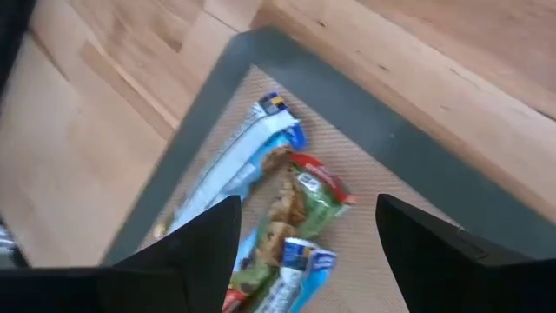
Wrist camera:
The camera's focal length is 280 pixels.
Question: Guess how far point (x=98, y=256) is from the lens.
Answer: Roughly 26.5 cm

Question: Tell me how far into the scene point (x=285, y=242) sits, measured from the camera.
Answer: Roughly 13.9 cm

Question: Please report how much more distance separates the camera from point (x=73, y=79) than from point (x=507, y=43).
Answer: Roughly 14.4 cm

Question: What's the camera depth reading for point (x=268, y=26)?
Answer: Roughly 17.9 cm

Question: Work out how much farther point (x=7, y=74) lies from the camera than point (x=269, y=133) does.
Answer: Roughly 16.6 cm

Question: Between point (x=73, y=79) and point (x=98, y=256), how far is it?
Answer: Roughly 17.2 cm

